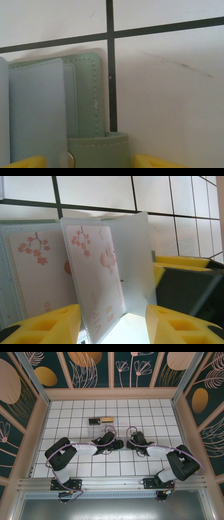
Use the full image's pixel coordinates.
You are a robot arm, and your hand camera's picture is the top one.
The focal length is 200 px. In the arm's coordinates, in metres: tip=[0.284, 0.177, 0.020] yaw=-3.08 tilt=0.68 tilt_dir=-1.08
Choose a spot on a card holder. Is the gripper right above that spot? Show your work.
Card holder: at (85, 85)
Going straight down, the gripper lands at: (89, 166)
Error right in the picture ≈ -0.003 m
Error up in the picture ≈ 0.039 m
Picture right, in the arm's axes = (cos(yaw), sin(yaw)) = (cos(-3.08), sin(-3.08)) = (-0.998, -0.062)
Picture up, in the arm's axes = (-sin(yaw), cos(yaw)) = (0.062, -0.998)
Move = error right × picture right + error up × picture up = -0.003 × (-0.998, -0.062) + 0.039 × (0.062, -0.998) = (0.005, -0.039) m
New position = tip + move = (0.284, 0.177) + (0.005, -0.039) = (0.289, 0.138) m
Length of the move = √(0.005² + (-0.039)²) = 0.039 m
Lined up (within 0.02 m)? 0.039 ≥ 0.02, so no
